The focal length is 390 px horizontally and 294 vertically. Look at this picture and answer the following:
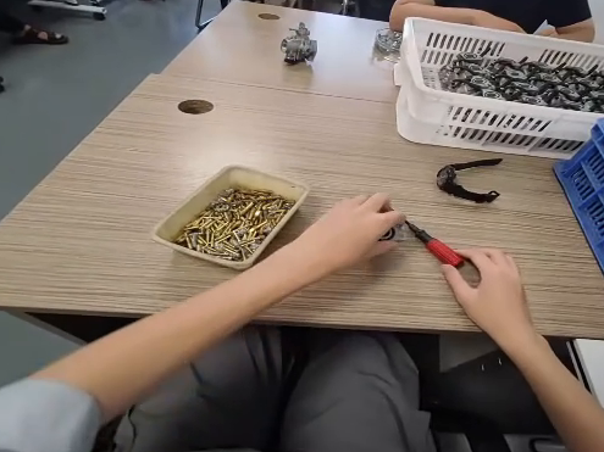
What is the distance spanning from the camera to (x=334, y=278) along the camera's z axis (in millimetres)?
510

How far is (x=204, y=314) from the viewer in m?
0.25

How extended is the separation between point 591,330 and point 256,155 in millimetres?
1020

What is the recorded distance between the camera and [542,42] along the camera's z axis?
3.227 feet

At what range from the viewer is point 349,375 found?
59.8 cm

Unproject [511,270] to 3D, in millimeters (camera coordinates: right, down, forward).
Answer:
(251, 71, 433)

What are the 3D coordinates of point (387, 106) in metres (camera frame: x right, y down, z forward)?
(0.240, -0.446, 1.030)

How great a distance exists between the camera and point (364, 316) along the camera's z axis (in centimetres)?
48.7

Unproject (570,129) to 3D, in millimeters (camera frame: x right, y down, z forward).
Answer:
(499, -235, 628)

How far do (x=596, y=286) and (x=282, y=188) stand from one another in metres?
0.49

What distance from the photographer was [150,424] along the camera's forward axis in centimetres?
55.6

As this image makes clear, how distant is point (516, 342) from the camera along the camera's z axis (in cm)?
38.8

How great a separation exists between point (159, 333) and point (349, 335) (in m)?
0.48

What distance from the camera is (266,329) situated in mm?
671

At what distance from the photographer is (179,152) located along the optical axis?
1293mm
